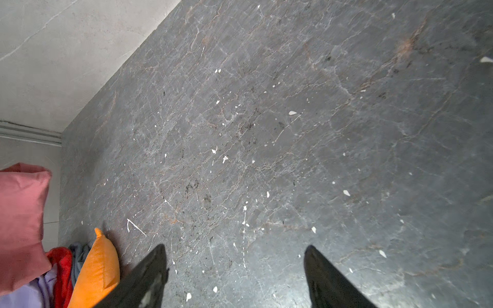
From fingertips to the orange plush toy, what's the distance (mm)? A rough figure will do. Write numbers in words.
three hundred thirty-nine millimetres
